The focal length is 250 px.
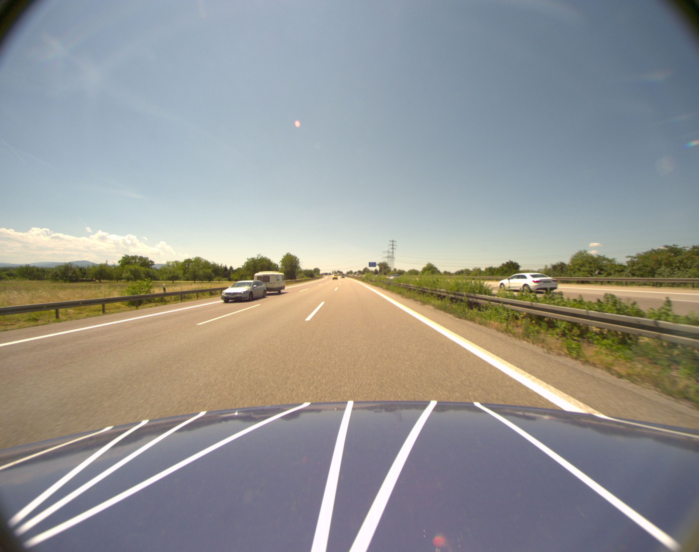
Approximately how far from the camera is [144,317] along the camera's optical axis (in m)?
11.5

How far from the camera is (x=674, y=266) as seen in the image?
19.9 metres

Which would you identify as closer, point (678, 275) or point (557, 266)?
point (678, 275)

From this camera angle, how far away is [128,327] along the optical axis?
30.1 ft

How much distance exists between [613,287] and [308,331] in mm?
26893

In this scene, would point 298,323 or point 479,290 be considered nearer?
point 298,323

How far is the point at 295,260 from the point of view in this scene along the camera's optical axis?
75.9 m

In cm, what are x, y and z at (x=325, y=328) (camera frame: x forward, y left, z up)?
(777, 79, -156)

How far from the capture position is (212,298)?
69.6ft

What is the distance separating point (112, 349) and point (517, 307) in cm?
1079

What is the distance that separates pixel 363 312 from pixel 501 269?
39907mm

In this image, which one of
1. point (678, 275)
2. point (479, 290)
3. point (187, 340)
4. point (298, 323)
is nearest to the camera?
point (187, 340)

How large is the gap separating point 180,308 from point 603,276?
3728 centimetres

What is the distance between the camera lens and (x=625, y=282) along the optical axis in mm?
22664

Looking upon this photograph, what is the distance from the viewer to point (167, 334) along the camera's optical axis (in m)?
7.79

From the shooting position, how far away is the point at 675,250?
6167cm

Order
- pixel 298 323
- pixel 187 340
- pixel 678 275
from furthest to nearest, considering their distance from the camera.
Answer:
pixel 678 275
pixel 298 323
pixel 187 340

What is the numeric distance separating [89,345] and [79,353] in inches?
38.4

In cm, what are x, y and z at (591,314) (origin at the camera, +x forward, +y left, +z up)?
(489, -479, -71)

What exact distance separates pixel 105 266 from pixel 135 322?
310ft

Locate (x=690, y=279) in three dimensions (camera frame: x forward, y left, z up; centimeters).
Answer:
(1653, -2286, -7)

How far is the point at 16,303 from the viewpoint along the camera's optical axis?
36.8 feet
